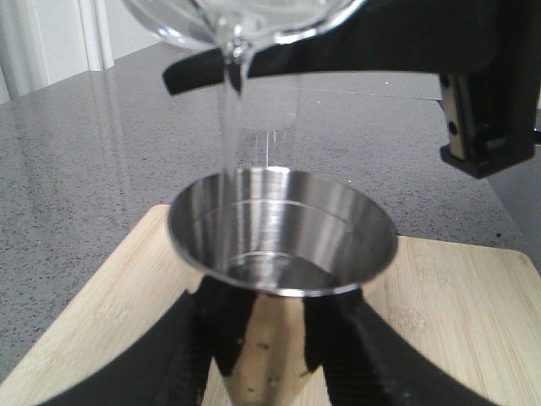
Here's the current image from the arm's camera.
Should the end effector go left or right so it's aligned with the jigger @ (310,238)? -> Going by the photo, right.
